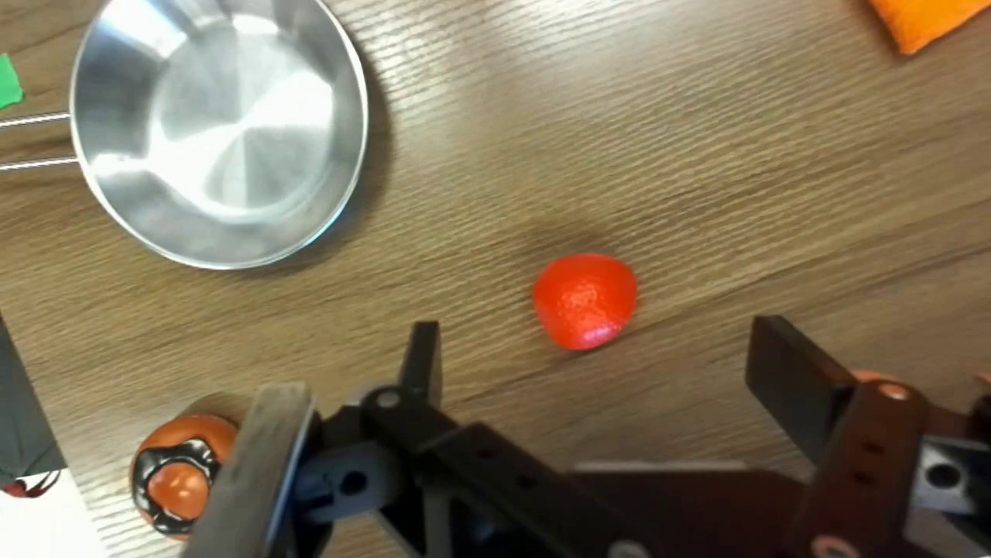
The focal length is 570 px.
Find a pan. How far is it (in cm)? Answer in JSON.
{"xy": [240, 140], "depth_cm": 28.4}
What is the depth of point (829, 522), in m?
0.07
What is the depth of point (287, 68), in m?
0.28
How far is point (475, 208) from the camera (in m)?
0.28
